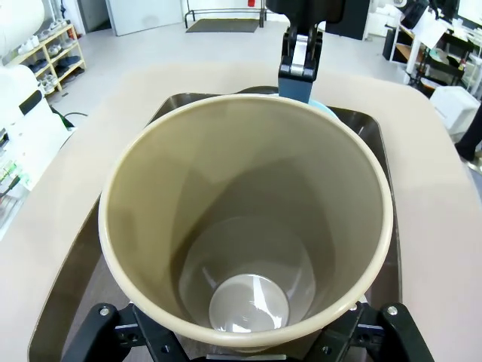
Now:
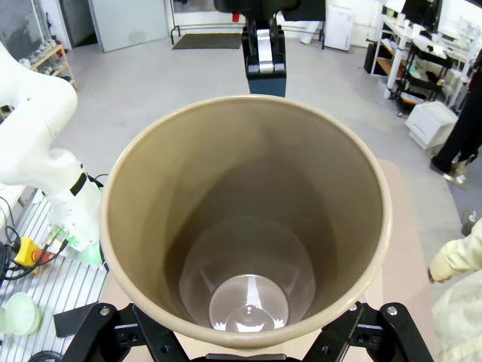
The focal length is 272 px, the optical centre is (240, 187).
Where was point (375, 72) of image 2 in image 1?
[394, 58]
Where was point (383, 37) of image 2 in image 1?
[402, 24]
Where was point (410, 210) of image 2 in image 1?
[449, 140]
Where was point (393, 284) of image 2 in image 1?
[442, 230]
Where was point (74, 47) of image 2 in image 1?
[88, 32]
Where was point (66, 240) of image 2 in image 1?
[18, 177]
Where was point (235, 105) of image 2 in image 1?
moved
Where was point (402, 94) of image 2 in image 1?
[422, 79]
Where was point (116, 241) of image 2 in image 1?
on the gripper
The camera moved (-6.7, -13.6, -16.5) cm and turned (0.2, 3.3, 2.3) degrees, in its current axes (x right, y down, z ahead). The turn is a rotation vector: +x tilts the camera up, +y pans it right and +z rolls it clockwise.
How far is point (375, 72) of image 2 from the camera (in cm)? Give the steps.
In image 1: (394, 58)
Lens distortion: too large to triangulate
Estimated depth ≈ 271.8 cm
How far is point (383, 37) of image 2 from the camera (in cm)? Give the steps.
In image 1: (402, 24)
Lens distortion: too large to triangulate
Estimated depth ≈ 240.6 cm
